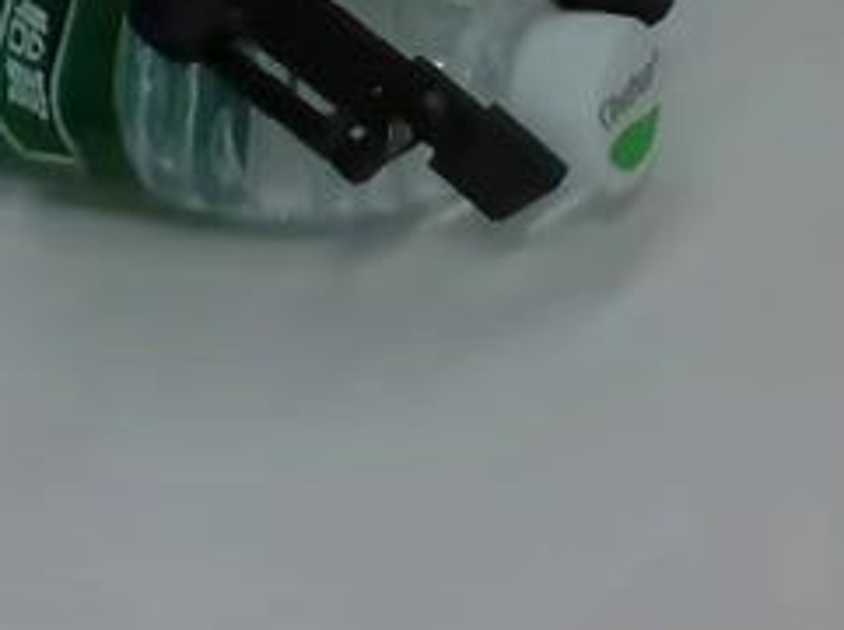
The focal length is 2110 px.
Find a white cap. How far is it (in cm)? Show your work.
Pixel: (586, 68)
Edges: (584, 15), (584, 197)
Size in pixels = 197 - 15 = 182 px
Actual size ≈ 3.3 cm
Depth = focal length * actual size / size in pixels = 2110 * 3.3 / 182 = 38.3 cm
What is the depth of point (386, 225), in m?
0.42
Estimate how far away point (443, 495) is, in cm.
36.5
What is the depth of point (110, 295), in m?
0.44
